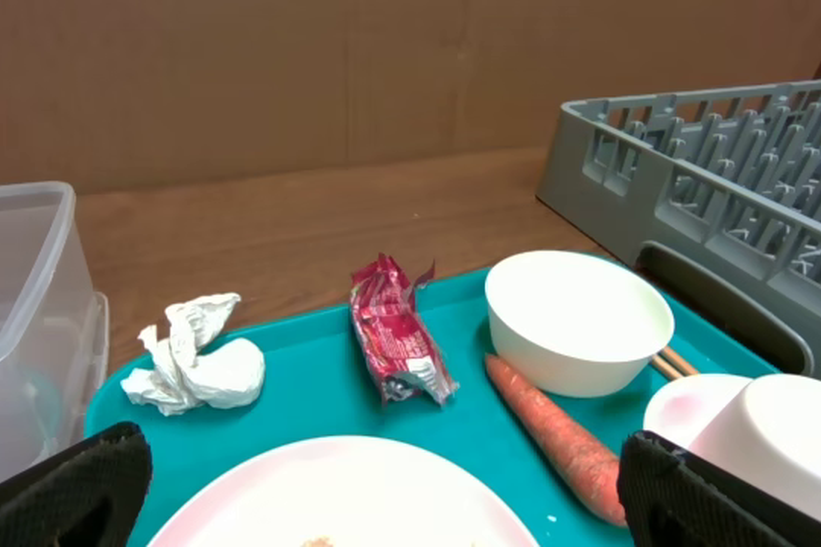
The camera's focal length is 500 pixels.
Operator: From the gripper's fingertips, what is the position of the red crinkled snack wrapper, in inches? Axes: x right, y down, z forward.
Robot: -0.2, -0.5, 10.6
